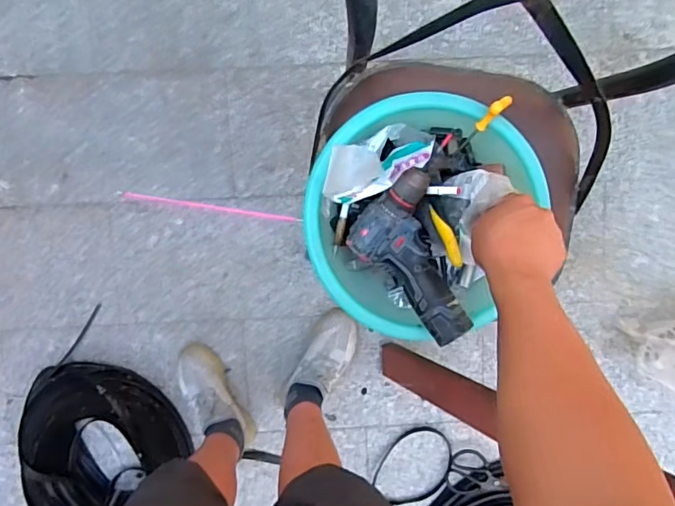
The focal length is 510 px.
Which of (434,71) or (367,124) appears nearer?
(367,124)

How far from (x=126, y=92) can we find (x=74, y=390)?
68.3 cm

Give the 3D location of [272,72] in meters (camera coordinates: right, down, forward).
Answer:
(-0.151, -0.415, 1.186)

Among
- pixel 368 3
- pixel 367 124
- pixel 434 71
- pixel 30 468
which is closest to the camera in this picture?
pixel 368 3

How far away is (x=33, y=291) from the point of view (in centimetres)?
122.6

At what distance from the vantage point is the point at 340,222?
72.5 centimetres

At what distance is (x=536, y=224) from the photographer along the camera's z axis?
0.54 m

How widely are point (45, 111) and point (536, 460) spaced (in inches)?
48.84

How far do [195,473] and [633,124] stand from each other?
3.990 feet

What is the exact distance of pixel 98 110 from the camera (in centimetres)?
118.1

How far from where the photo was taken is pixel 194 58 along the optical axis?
1.18m

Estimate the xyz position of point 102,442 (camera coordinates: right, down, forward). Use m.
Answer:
(-0.579, 0.469, 1.270)

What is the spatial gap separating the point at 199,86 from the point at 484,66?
0.66m

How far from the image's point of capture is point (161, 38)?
1.17 metres

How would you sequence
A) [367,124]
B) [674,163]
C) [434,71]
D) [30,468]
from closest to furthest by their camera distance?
1. [367,124]
2. [434,71]
3. [30,468]
4. [674,163]

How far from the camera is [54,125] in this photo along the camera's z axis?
118.5 cm

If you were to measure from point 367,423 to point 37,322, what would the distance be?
0.84 meters

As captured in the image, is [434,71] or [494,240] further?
[434,71]

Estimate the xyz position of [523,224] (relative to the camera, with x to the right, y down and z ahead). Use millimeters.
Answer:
(196, -30, 541)

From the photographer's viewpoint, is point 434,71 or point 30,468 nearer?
point 434,71

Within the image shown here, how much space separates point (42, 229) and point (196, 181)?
1.232ft

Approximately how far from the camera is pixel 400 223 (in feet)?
2.15

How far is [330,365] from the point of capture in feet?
3.89
